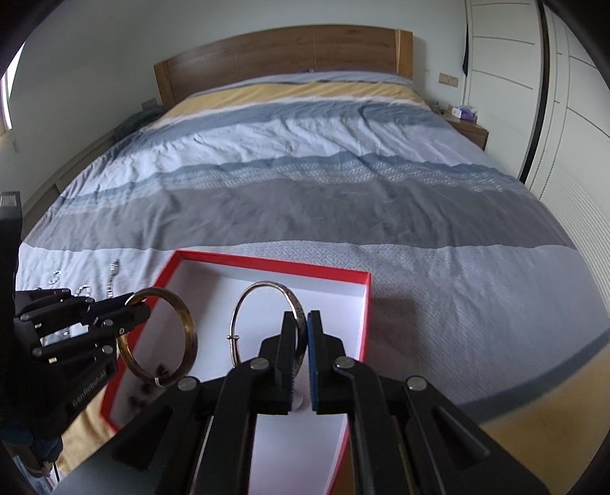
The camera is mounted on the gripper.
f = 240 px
### Between the striped bedspread @ (324,198) and the nightstand @ (467,128), which is further from where the shot was taken?
The nightstand.

### What's the depth of the spot at (146,92) in this frame? A rough figure will do.
125 centimeters.

### Along the viewing direction, how far away is the spot at (492,169)? A rough figure will do.
39 centimeters.

### How far into the scene is the spot at (190,307), counting from the camera? A rough figure will do.
23 centimeters.

